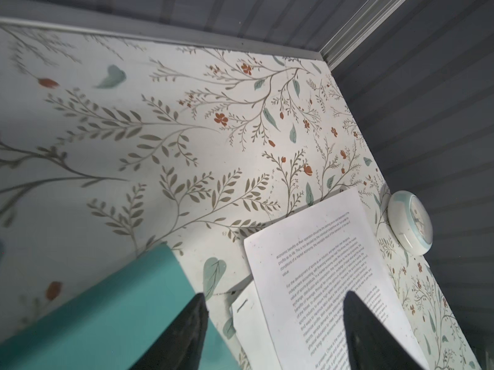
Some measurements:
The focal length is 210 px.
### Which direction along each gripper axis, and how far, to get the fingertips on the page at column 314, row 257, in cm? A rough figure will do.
It's 5 cm to the right, 9 cm down and 12 cm forward in the gripper's frame.

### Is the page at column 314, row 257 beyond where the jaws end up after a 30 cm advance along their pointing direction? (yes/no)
No.

